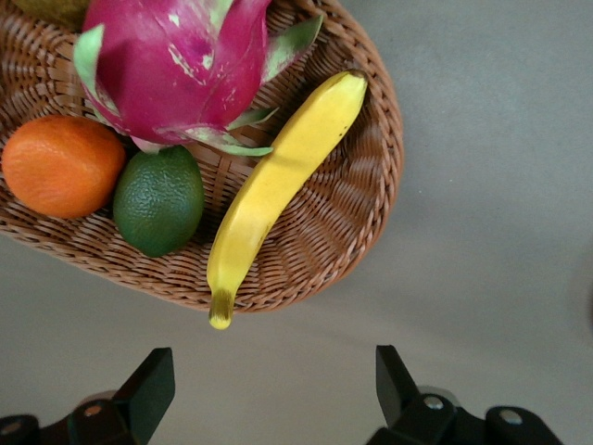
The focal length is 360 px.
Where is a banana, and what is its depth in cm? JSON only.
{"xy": [311, 133], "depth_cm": 23.4}
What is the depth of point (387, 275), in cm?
35.6
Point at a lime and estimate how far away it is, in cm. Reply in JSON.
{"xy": [159, 190], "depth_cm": 24.3}
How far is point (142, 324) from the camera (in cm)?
36.4
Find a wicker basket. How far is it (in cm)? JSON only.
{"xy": [334, 220], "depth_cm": 29.1}
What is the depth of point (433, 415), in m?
0.099
